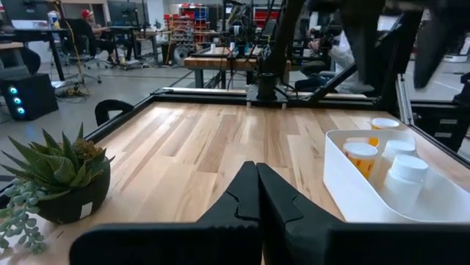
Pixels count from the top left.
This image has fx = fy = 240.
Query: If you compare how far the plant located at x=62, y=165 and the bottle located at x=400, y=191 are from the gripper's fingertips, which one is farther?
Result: the bottle
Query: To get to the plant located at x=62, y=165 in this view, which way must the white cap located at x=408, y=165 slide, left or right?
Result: left
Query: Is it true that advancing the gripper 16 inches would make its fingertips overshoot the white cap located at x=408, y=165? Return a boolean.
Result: true
